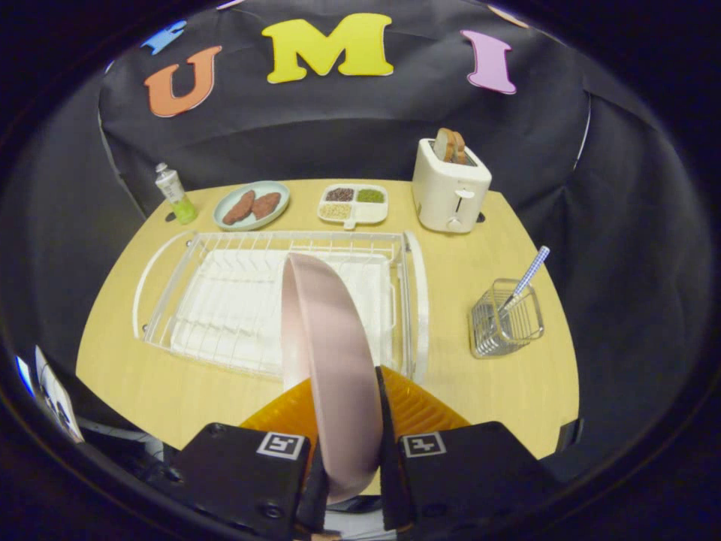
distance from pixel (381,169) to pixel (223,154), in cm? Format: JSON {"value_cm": 52.5}
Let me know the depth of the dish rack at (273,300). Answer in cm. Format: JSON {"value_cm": 38.3}
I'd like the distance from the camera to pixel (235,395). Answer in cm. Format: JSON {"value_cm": 27.9}
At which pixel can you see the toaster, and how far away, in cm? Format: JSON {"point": [450, 188], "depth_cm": 41.3}
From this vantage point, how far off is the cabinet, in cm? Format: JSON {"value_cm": null}
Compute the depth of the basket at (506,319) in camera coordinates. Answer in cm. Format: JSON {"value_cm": 31.6}
